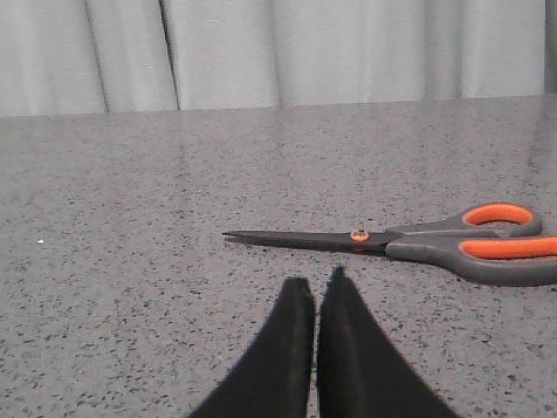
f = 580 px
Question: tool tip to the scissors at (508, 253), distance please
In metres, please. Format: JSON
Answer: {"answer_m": 0.227}

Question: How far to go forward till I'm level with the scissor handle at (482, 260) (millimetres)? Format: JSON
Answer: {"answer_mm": 162}

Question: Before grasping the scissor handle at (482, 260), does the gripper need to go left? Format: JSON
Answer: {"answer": false}

